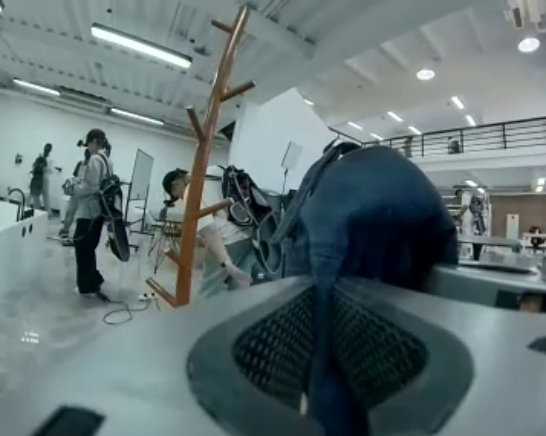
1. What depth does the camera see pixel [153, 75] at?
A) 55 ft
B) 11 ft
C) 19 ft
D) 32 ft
B
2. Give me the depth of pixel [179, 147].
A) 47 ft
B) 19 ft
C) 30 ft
B
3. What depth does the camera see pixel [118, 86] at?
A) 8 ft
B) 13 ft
B
